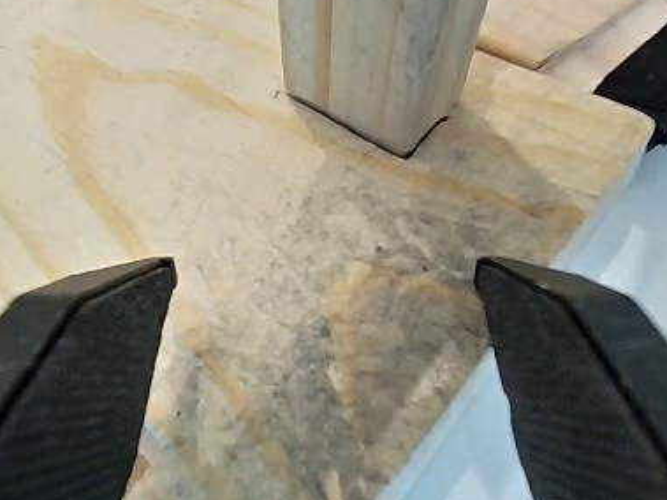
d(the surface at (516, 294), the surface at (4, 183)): 12.0 centimetres
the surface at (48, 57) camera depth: 14.6 centimetres
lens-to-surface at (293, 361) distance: 9.9 centimetres
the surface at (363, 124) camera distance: 12.1 centimetres
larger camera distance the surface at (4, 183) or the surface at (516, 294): the surface at (4, 183)
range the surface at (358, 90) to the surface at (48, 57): 9.2 centimetres
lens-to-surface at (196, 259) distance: 11.7 centimetres
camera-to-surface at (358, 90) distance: 11.7 centimetres
